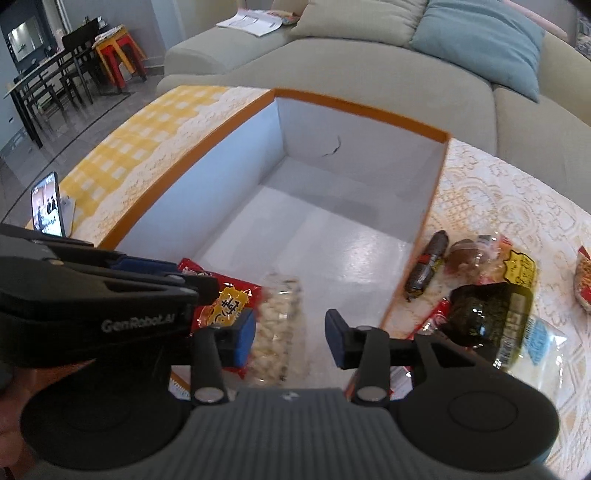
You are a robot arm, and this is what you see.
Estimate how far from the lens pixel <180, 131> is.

Roughly 18.8 in from the viewpoint.

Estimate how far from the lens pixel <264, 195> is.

Roughly 13.9 in from the viewpoint.

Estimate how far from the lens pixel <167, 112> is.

Roughly 21.4 in from the viewpoint.

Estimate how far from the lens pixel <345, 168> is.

Roughly 13.4 in from the viewpoint.

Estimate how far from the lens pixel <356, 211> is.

Roughly 12.7 in from the viewpoint.

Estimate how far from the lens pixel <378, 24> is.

Roughly 24.9 in from the viewpoint.

